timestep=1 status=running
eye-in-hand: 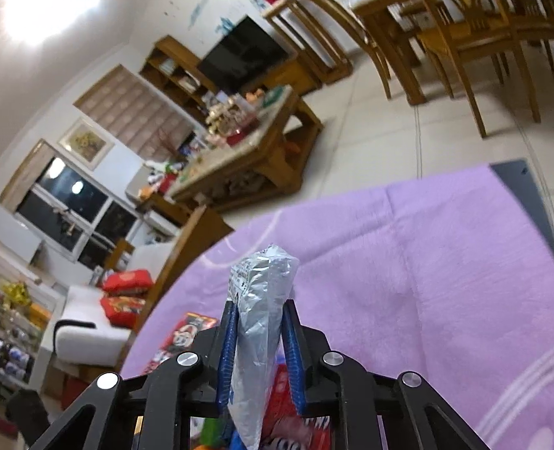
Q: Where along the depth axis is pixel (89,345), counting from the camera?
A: Depth: 2.4 ft.
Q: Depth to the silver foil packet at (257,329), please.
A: Depth: 0.3 ft.
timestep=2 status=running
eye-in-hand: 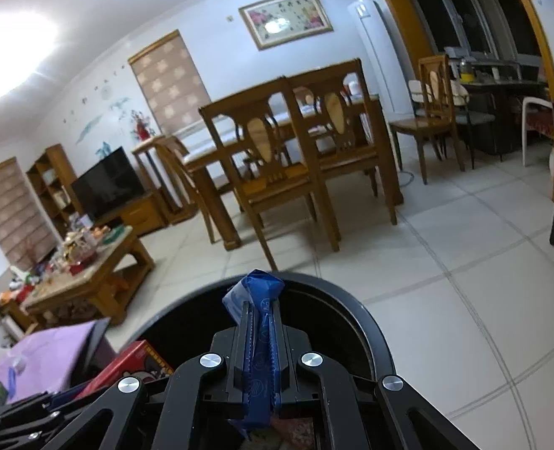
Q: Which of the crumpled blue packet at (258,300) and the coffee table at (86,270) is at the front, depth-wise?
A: That would be the crumpled blue packet.
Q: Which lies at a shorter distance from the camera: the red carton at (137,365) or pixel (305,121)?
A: The red carton at (137,365), it seems.
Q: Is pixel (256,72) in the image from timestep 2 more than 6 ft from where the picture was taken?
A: Yes
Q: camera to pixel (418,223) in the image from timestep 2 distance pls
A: Estimated at 4.9 ft.
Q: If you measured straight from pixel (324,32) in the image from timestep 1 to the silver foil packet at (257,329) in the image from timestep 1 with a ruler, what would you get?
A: Estimated: 10.5 ft.
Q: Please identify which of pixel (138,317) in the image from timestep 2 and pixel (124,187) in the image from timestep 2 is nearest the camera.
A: Pixel (138,317) in the image from timestep 2 is the nearer one.
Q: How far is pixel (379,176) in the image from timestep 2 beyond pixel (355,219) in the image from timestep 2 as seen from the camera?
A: About 1.3 ft further away.
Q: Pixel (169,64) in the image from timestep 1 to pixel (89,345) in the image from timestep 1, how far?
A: 13.0 ft or so.
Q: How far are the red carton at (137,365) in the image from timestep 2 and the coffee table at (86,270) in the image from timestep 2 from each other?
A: About 6.3 ft apart.
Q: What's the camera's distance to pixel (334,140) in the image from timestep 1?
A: 6.2 ft from the camera.
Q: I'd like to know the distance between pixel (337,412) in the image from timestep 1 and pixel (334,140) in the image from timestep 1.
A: It's about 6.5 ft.
